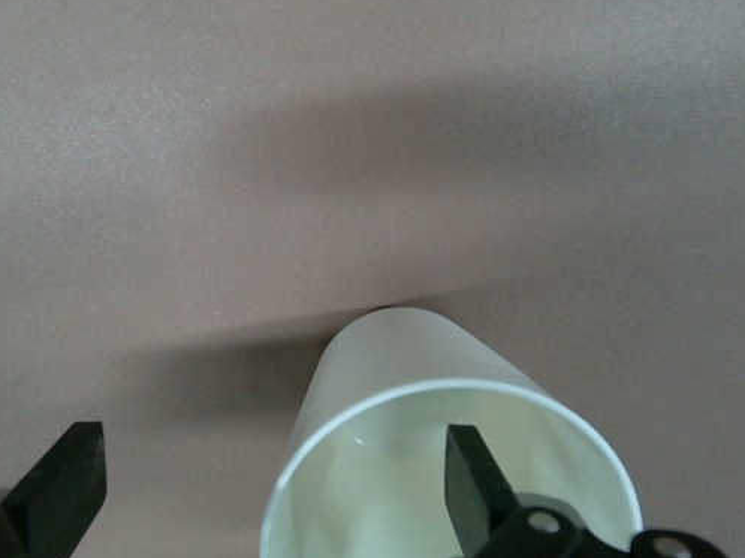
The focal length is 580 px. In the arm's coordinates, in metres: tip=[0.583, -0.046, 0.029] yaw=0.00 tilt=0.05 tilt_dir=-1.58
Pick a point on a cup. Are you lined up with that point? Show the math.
Cup: pixel (355, 521)
Spot straight below the gripper: (275, 456)
Error right in the image ≈ 0.023 m
Error up in the image ≈ -0.023 m
Image right, in the arm's axes = (cos(yaw), sin(yaw)) = (cos(0.00), sin(0.00)) = (1.000, 0.000)
Image up, in the arm's axes = (-sin(yaw), cos(yaw)) = (0.000, 1.000)
Move = error right × image right + error up × image up = 0.023 × (1.000, 0.000) + (-0.023) × (0.000, 1.000) = (0.023, -0.023) m
Goal = tip + move = (0.583, -0.046) + (0.023, -0.023) = (0.606, -0.069) m
Distance to move = √(0.023² + (-0.023)²) = 0.033 m
Lined up (within 0.02 m)? 0.033 ≥ 0.02, so no
